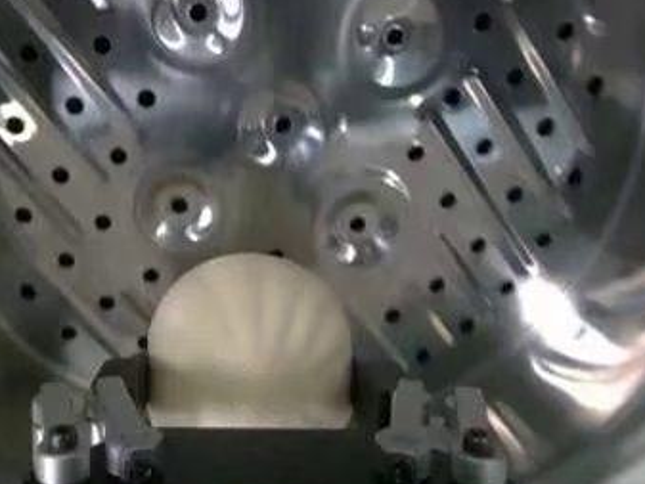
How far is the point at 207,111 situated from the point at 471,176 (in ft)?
0.347

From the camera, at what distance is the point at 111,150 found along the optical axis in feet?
0.772

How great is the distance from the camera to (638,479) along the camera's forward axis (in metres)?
0.551

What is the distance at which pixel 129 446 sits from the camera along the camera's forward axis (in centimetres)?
14.3

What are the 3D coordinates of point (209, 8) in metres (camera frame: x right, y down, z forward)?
(-0.041, -0.083, 0.221)

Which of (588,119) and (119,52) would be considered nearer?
(119,52)

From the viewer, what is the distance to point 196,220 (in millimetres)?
250

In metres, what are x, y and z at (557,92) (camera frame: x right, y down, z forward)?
(0.085, -0.055, 0.250)

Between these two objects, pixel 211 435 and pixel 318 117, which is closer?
pixel 211 435

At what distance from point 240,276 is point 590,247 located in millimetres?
140

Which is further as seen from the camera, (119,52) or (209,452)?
(119,52)

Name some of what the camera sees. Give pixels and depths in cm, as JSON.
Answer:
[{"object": "perforated tray", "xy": [368, 115], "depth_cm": 24.4}, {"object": "bun", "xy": [245, 341], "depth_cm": 22.0}]

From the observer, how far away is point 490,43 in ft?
0.784

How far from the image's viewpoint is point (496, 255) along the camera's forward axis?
271 millimetres

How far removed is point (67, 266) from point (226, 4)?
0.402 feet

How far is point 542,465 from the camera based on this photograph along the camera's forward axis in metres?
0.232

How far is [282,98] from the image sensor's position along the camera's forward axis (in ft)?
0.778

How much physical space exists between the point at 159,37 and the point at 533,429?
0.193 m
